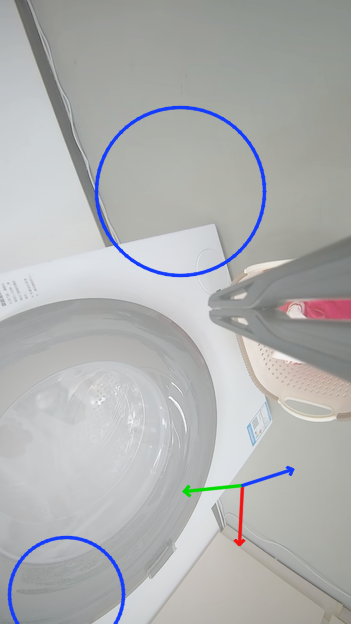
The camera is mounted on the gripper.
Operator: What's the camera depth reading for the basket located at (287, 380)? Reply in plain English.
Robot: Estimated at 20.6 inches.
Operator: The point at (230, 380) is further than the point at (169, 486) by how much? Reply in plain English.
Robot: 5.6 inches, approximately.
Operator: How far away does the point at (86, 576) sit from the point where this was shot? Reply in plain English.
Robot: It's about 13.6 inches away.
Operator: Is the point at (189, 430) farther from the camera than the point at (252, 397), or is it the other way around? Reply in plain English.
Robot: The point at (252, 397) lies farther out.
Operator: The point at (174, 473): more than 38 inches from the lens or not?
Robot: No.
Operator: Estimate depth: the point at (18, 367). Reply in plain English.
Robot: Its depth is about 11.1 inches.
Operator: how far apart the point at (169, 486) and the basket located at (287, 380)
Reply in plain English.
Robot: Straight line: 12.8 inches.
